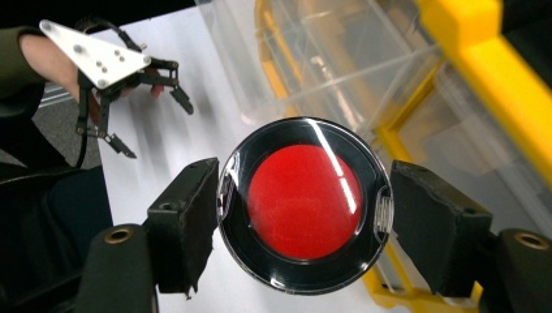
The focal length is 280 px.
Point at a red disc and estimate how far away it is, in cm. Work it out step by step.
Position in the image: (303, 198)
Endpoints: (264, 161), (344, 241)
Size in the image = √((344 - 264)² + (241 - 161)²) = 113 px
Actual size ≈ 3.3 cm
Distance = focal length · actual size / size in the image = 280 · 3.3 / 113 = 8.2 cm
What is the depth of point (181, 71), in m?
0.478
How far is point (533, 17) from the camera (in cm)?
11.1
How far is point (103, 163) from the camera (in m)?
0.416
